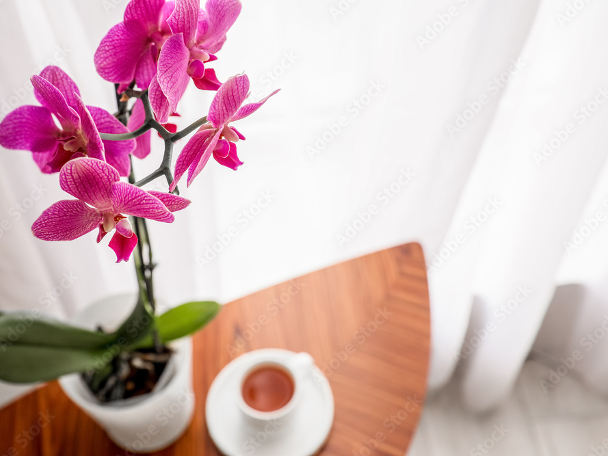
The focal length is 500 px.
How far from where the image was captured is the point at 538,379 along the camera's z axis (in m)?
1.37

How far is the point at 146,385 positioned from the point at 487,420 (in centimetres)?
101

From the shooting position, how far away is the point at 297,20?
2.35 ft

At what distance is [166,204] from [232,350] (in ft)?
1.52

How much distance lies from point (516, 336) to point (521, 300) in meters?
0.11

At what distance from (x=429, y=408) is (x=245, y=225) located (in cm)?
75

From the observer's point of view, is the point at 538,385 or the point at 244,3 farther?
the point at 538,385

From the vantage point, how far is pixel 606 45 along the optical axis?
0.68 meters

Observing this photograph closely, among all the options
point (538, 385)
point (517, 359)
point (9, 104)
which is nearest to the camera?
point (9, 104)

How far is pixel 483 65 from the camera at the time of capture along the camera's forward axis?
74 cm

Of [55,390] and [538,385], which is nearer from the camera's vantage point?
[55,390]

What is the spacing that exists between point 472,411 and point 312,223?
71cm

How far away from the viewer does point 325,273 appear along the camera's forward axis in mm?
875

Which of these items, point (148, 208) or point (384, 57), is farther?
point (384, 57)

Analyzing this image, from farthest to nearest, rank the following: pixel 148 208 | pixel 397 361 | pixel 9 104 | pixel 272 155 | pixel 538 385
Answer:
pixel 538 385 > pixel 272 155 > pixel 397 361 > pixel 9 104 > pixel 148 208

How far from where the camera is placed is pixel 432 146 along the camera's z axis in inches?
33.4

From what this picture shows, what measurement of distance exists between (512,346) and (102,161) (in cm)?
100

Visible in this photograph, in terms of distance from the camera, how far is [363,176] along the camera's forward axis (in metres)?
0.91

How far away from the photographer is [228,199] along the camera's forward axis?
0.94m

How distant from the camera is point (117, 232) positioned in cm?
39

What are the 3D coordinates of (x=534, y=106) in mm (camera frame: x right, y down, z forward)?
(356, -187, 771)

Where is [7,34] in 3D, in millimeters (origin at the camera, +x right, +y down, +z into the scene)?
(-352, -229, 584)

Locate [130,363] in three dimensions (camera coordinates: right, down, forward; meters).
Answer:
(-0.23, 0.18, 0.65)
